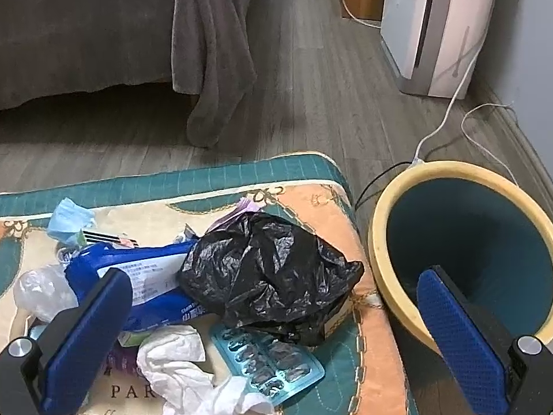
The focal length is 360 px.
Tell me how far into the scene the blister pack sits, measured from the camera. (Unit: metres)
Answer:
0.266 m
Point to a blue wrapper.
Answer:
<147, 283>
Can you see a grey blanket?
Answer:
yep
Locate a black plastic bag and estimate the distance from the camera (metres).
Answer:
<274, 274>, 0.285 m
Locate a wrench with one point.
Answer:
wrench not visible
